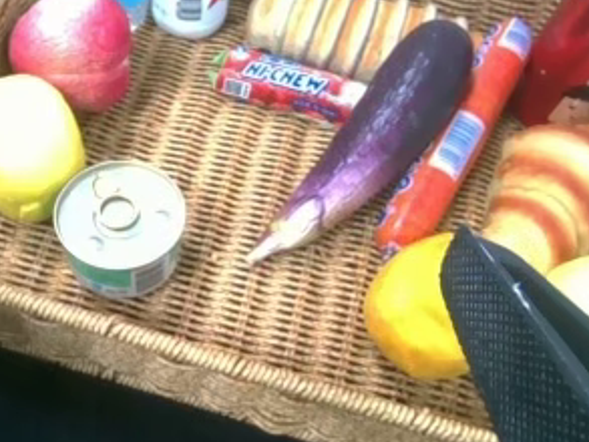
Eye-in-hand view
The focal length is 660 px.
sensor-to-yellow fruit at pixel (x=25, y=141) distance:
31.7 cm
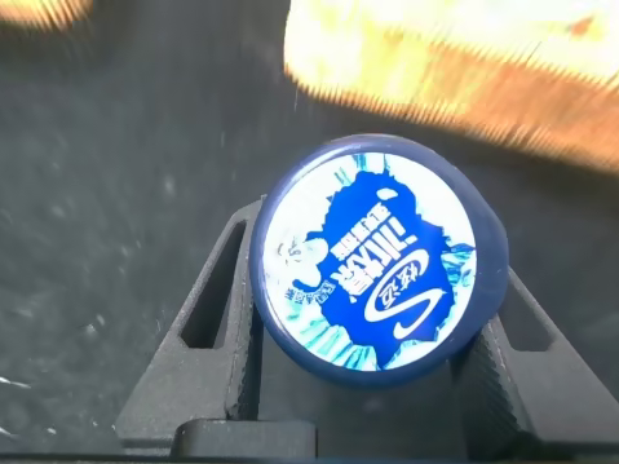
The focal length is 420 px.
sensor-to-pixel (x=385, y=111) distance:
21.8 cm
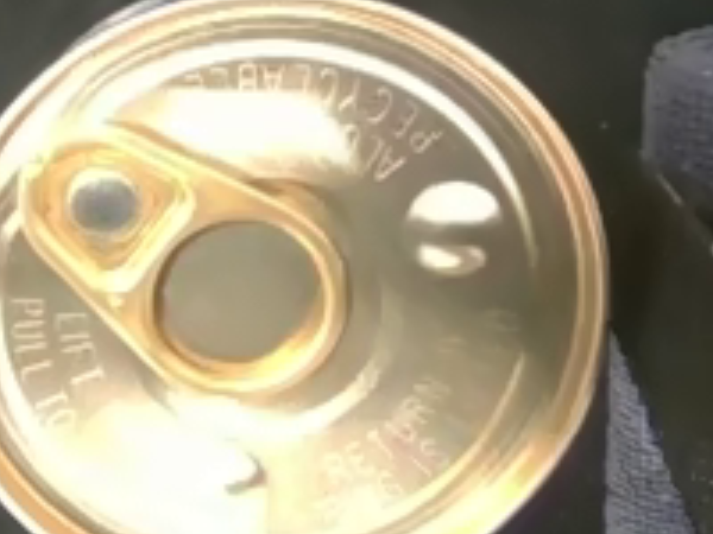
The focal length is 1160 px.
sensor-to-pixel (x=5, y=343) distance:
11.1 cm
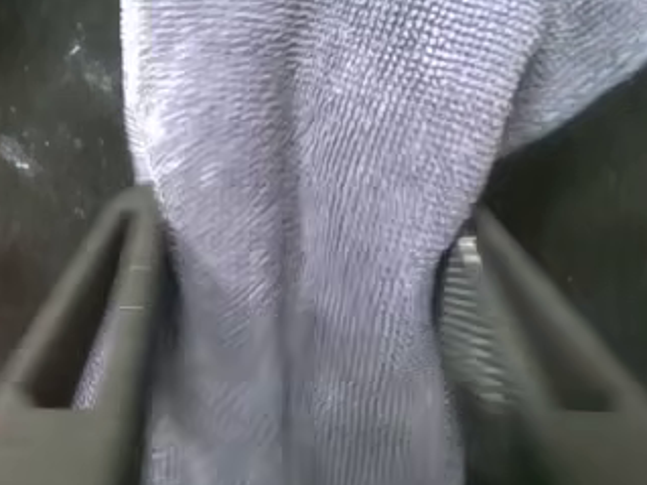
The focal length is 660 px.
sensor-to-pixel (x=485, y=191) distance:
17.9 cm
